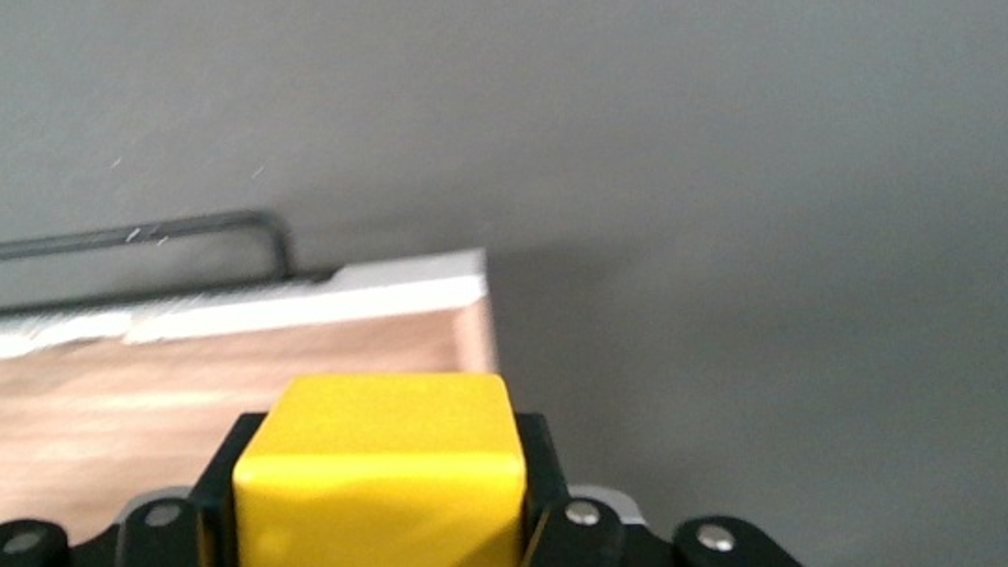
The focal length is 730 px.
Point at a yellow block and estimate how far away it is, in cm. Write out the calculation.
Pixel: (378, 483)
Endpoints: (238, 512), (518, 512)
Size in the image = 518 − 238 = 280 px
Real size ≈ 4.7 cm
Depth = focal length × real size / size in the image = 730 × 4.7 / 280 = 12.3 cm
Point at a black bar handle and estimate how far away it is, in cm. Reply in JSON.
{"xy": [283, 257], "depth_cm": 32.4}
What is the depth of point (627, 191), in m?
0.45
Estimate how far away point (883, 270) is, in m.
0.45
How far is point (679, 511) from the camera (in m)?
0.47
